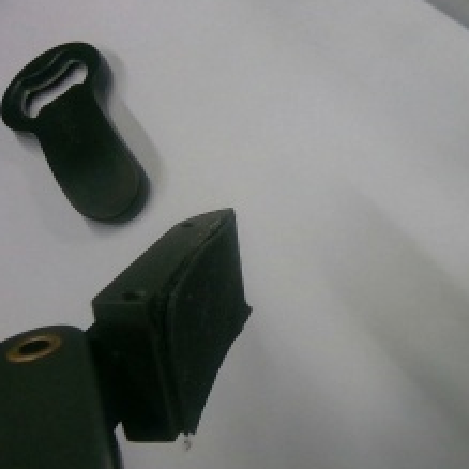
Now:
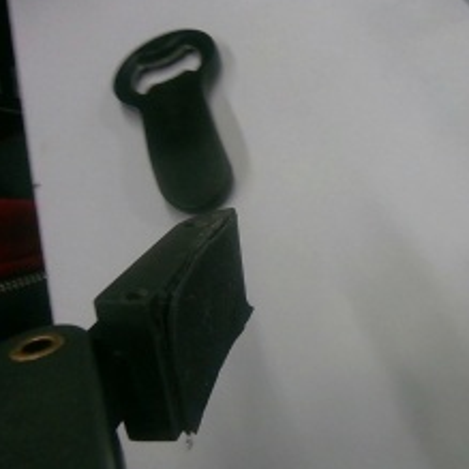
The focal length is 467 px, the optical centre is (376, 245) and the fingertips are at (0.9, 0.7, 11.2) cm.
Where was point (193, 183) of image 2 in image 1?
[106, 192]
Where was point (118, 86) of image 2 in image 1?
[8, 116]
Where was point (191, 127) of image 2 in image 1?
[93, 140]
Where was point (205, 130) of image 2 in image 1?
[109, 140]
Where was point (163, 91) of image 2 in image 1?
[55, 109]
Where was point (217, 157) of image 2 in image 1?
[127, 165]
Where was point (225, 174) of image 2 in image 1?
[139, 179]
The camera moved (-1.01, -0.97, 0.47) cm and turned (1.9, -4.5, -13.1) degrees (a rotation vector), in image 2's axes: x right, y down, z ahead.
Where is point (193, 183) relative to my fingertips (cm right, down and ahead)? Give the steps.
Match in image 1: (106, 192)
Lens distortion: small
Without the rotation = (106, 192) rotated by (-1.9, 4.5, 13.1) degrees = (170, 156)
Shift in y = 156 - 183 = -27 px
Pixels from centre = 156 - 245 = -89 px
Depth = (focal length * move down - pixels from centre * move ahead) / shift = (467 * (-0.97) - (-89) * 0.47) / (-27) = (-452.99 - (-41.83)) / (-27) = -411.16 / (-27) = 15.2 cm
Right of the camera = (x - centre x) * depth / focal length = (193 - 376) * 15.2 / 467 = -6.0 cm
Down from the camera = (y - centre y) * depth / focal length = (183 - 245) * 15.2 / 467 = -2.0 cm
Offset = (right, down, depth) - fingertips = (-6.0, -2.0, 15.2) - (0.9, 0.7, 11.2) = (-6.9, -2.7, 4.0) cm
Would closing now pinch that exact spot? no
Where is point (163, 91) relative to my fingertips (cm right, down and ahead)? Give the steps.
Match in image 1: (55, 109)
Lens distortion: small
Without the rotation = (55, 109) rotated by (-1.9, 4.5, 13.1) degrees = (144, 70)
Shift in y = 70 - 91 = -21 px
Pixels from centre = 70 - 245 = -175 px
Depth = (focal length * move down - pixels from centre * move ahead) / shift = (467 * (-0.97) - (-175) * 0.47) / (-21) = (-452.99 - (-82.25)) / (-21) = -370.74 / (-21) = 17.7 cm
Right of the camera = (x - centre x) * depth / focal length = (163 - 376) * 17.7 / 467 = -8.1 cm
Down from the camera = (y - centre y) * depth / focal length = (91 - 245) * 17.7 / 467 = -5.8 cm
Offset = (right, down, depth) - fingertips = (-8.1, -5.8, 17.7) - (0.9, 0.7, 11.2) = (-9.0, -6.5, 6.5) cm
Would closing now pinch that exact spot? no
